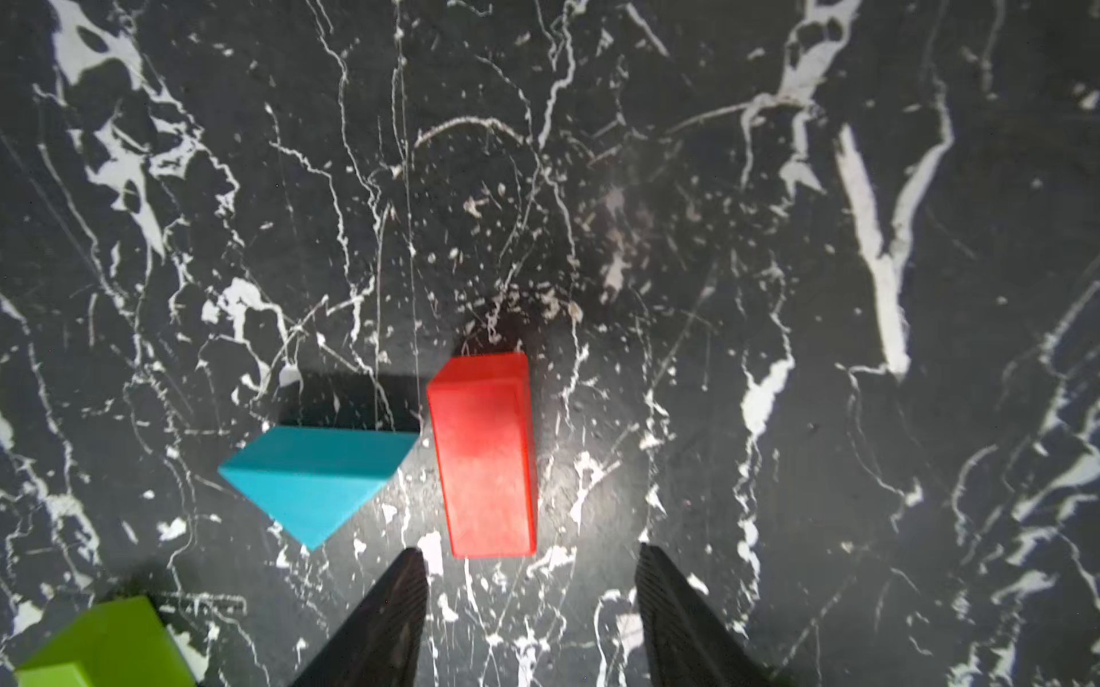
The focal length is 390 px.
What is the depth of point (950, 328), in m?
0.132
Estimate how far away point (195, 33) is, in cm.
12.0
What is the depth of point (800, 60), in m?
0.115
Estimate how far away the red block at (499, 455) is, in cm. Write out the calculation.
Physical span ≈ 3.0 cm
Endpoints: (437, 460), (534, 453)
Span in the image = √((534 - 437)² + (460 - 453)²) = 97 px
Distance = focal length × physical span / span in the image = 390 × 3.0 / 97 = 12.1 cm
